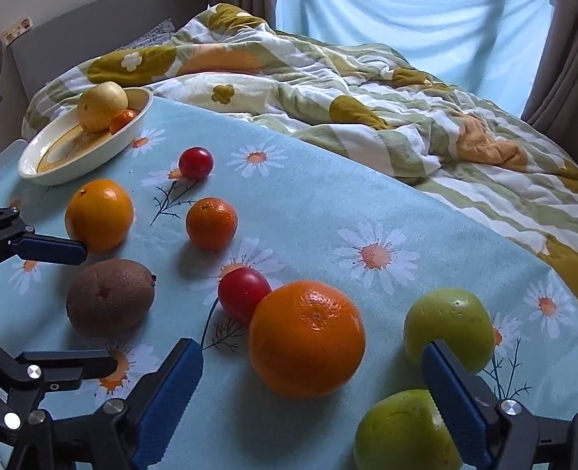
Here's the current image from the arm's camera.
[INFO] direct distance the red cherry tomato seen at (242, 292)–the yellow pear seen at (103, 106): 31.7 cm.
[INFO] the rumpled flowered quilt seen at (359, 107) to the point at (118, 297) dist: 64.6 cm.
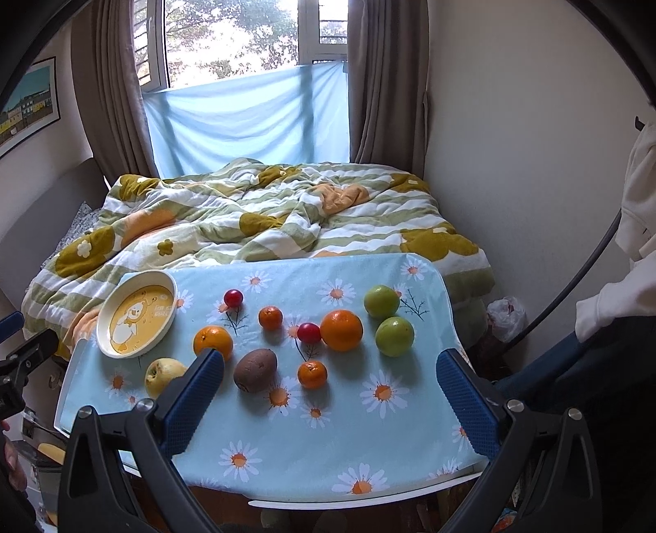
[INFO] direct distance the small tangerine seen at (270, 317)–the kiwi seen at (254, 370): 8.8 cm.
[INFO] the point at (481, 241) to the point at (368, 330) dist: 78.2 cm.
